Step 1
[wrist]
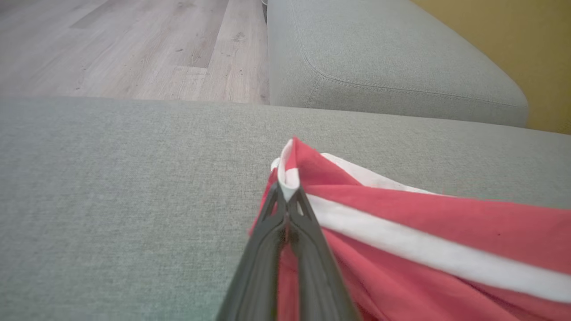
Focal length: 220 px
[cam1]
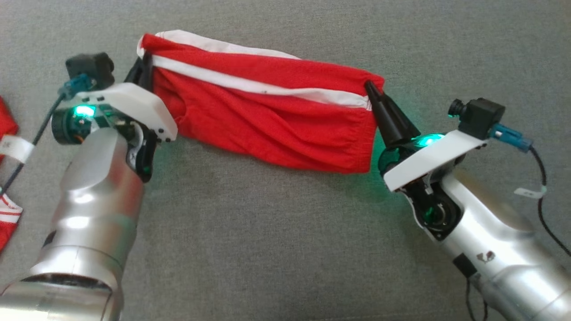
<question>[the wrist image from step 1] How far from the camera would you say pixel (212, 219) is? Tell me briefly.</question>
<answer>Around 13.6cm.</answer>
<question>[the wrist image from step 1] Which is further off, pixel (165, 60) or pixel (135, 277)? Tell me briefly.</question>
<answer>Pixel (165, 60) lies farther out.</answer>
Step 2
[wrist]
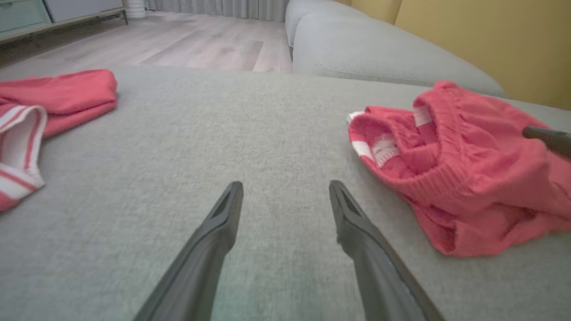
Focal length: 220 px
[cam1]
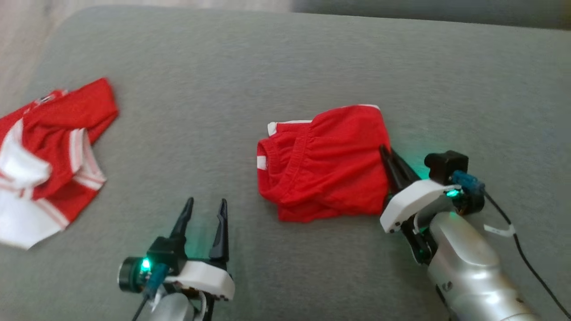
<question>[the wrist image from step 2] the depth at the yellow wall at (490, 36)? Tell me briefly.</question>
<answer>68.7cm, roughly.</answer>
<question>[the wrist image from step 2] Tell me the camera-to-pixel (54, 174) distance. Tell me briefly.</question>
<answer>Roughly 15.4cm.</answer>
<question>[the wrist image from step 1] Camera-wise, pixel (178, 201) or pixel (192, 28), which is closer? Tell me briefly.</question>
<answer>Closer: pixel (178, 201)</answer>
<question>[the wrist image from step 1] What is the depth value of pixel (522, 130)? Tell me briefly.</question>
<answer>29.6cm, roughly.</answer>
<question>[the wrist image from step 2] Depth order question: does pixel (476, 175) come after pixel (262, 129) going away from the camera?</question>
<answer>no</answer>
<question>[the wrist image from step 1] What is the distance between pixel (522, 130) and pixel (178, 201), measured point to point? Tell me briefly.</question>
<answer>Straight line: 44.2cm.</answer>
